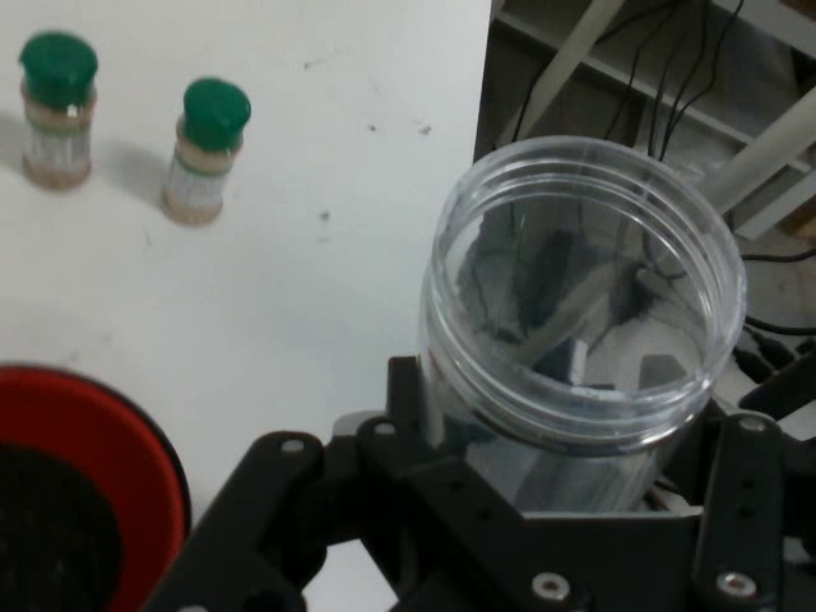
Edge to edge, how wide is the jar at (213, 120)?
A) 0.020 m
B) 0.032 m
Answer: B)
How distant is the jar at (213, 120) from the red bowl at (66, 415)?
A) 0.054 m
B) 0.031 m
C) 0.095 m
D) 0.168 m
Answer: D)
